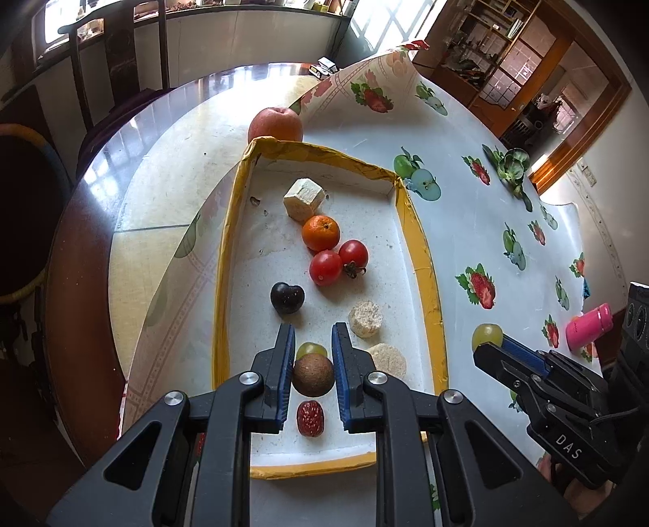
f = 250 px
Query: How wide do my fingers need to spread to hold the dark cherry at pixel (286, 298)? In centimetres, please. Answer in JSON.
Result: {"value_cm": 3}
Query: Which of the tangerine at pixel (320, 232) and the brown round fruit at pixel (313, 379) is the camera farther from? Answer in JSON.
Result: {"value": "tangerine"}
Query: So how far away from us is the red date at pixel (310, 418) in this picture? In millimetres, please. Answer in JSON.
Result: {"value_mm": 157}
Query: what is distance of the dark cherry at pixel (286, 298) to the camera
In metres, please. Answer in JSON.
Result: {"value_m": 0.19}
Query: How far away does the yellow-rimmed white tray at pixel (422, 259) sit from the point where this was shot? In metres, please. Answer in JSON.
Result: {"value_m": 0.24}
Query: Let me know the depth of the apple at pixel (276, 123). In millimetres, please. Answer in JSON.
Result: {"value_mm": 240}
